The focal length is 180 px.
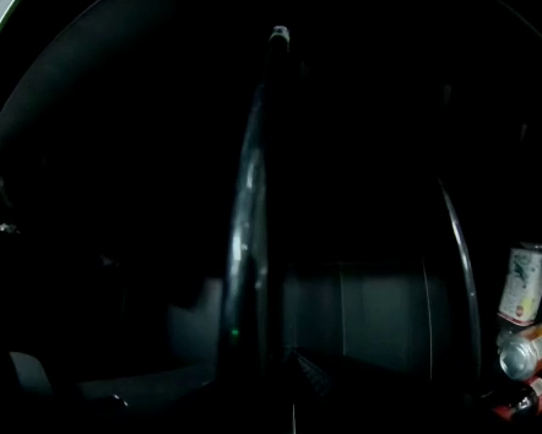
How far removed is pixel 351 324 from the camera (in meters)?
0.208

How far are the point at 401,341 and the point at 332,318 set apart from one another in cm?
10.8

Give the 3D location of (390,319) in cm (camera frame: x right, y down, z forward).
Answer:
(16.4, 13.6, 19.7)

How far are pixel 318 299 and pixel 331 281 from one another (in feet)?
0.105

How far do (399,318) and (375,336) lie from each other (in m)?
0.043

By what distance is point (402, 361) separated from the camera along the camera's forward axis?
16.9 cm

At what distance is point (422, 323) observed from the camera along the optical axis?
18.2 cm

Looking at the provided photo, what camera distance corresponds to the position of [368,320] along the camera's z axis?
20.4cm

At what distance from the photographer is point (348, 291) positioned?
0.741 ft

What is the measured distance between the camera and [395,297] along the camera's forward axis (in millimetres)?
206

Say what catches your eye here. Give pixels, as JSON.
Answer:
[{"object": "shelf", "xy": [249, 218]}]

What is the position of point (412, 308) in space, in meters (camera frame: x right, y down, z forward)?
(0.199, 0.122, 0.194)

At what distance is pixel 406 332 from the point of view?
0.599ft

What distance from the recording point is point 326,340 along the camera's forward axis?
0.671ft
